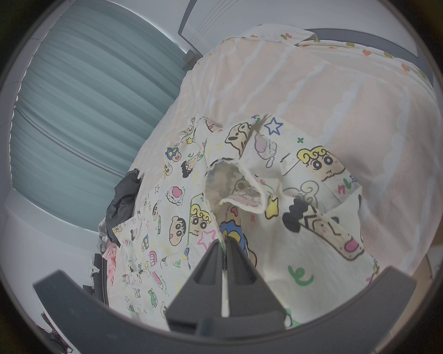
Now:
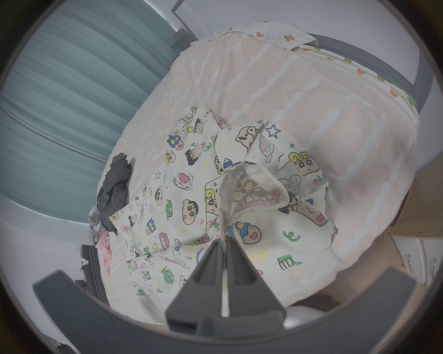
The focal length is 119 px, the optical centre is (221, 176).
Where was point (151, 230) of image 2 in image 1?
[146, 247]
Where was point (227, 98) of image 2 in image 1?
[223, 102]
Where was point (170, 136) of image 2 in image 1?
[169, 148]
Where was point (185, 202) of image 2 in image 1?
[174, 218]
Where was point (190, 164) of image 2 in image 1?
[184, 176]
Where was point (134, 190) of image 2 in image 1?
[138, 204]
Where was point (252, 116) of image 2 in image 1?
[249, 115]
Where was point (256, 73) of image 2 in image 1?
[252, 72]
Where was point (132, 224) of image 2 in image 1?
[133, 238]
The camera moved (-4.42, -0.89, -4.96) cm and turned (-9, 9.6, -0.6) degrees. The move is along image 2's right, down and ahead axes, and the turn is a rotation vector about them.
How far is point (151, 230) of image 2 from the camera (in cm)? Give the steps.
Match in image 1: (146, 247)
Lens distortion: too large to triangulate
Depth ≈ 29.5 cm
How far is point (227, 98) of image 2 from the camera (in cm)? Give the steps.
Match in image 1: (223, 102)
Lens distortion: too large to triangulate
Depth ≈ 25.5 cm
